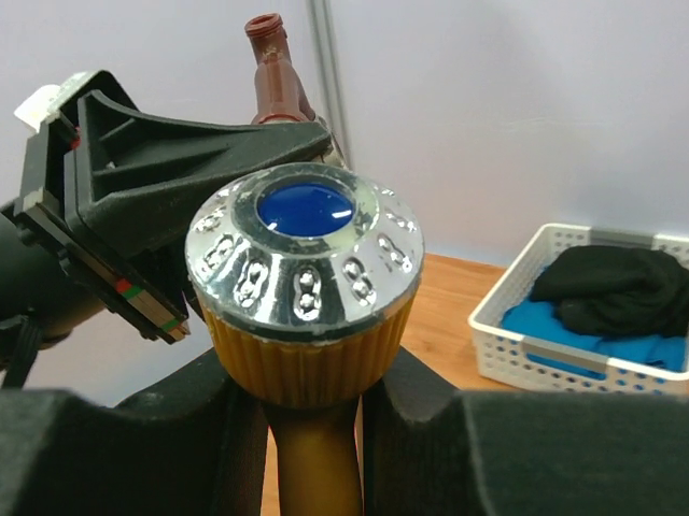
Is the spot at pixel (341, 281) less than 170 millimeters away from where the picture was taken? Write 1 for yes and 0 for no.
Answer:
1
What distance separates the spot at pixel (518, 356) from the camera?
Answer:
505 millimeters
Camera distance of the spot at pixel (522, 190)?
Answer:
726 millimeters
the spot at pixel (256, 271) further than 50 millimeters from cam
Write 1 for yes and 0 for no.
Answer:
1
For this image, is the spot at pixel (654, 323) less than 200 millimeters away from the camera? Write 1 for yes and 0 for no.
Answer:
0
